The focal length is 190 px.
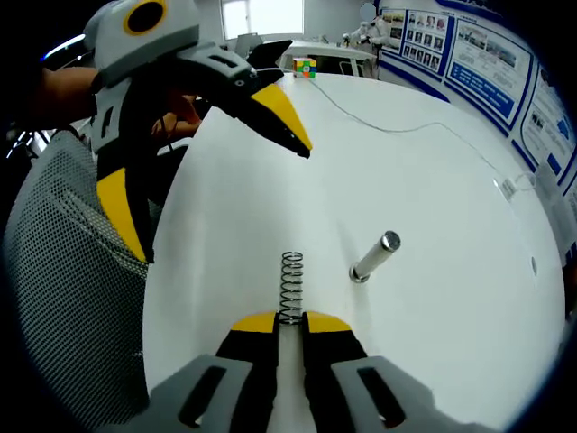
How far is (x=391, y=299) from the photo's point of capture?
125mm

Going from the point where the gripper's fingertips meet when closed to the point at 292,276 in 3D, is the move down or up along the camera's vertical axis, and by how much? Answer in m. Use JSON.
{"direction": "up", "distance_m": 0.022}

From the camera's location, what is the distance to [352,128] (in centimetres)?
25.1

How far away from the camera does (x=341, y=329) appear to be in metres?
0.08

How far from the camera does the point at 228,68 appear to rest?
8.5cm

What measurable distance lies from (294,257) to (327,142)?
0.530 ft

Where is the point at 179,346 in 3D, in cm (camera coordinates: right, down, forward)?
(-8.7, 9.6, 10.4)

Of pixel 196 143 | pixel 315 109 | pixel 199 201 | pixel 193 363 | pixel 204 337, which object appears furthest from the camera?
pixel 315 109

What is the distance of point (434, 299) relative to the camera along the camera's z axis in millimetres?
120

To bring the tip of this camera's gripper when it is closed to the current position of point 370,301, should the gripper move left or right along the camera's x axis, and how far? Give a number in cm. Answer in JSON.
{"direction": "right", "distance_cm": 5.5}

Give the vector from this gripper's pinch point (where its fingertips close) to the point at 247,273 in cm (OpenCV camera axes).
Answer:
(-3.8, -2.3, 1.4)

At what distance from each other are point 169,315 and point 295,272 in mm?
111

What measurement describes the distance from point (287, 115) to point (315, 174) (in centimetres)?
10.8

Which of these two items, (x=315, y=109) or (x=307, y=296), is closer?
(x=307, y=296)

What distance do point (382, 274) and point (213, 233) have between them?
0.15 meters

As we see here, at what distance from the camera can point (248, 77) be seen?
88 mm

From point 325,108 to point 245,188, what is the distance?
223mm

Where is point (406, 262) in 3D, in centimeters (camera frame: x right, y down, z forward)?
(9.9, 3.5, 14.0)

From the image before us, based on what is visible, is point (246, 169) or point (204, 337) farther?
point (246, 169)

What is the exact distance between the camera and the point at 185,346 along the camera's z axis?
10.5 centimetres

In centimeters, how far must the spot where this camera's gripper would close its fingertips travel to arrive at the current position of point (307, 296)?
1.2

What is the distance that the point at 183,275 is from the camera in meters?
0.14

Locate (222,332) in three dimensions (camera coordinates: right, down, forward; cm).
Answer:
(-5.0, 7.9, 11.4)

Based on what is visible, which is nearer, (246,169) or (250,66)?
(250,66)

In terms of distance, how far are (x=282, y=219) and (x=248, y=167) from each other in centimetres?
8.1

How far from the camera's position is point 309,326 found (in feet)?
0.30

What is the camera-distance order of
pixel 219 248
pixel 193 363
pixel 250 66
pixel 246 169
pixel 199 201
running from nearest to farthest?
pixel 193 363
pixel 250 66
pixel 219 248
pixel 199 201
pixel 246 169
